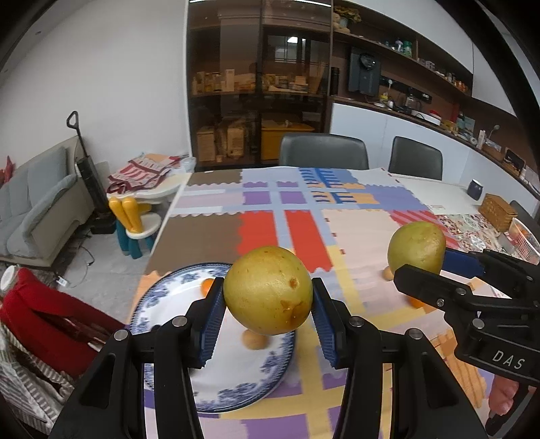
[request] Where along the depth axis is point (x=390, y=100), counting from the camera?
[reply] about 1224 mm
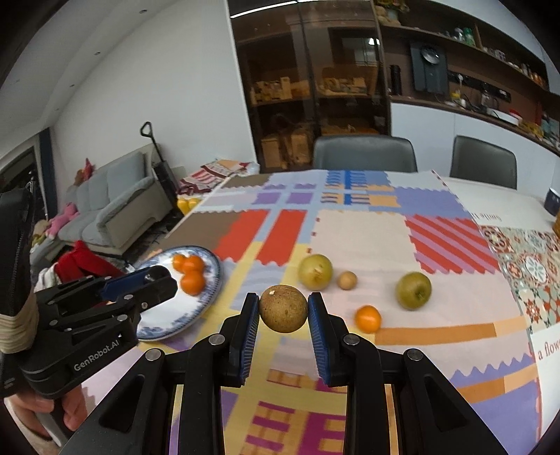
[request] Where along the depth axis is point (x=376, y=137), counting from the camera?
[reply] about 637 mm
